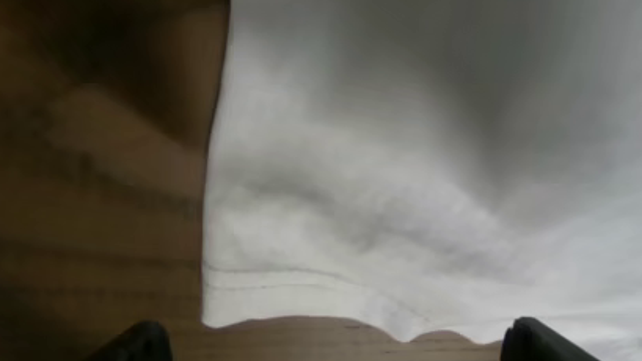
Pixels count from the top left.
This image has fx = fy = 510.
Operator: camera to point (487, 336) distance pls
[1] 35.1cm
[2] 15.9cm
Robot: [2] 15.9cm
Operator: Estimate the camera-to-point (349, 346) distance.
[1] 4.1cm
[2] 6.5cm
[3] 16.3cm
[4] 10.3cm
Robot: [3] 16.3cm
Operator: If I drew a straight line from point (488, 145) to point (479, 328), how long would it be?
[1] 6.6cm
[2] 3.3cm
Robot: [1] 6.6cm
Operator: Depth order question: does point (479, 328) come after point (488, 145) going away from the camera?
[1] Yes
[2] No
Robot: [1] Yes
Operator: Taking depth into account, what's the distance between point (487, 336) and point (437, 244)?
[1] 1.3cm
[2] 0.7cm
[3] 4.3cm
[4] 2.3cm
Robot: [3] 4.3cm
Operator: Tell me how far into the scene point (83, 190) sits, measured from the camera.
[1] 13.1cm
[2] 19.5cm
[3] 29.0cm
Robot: [1] 13.1cm
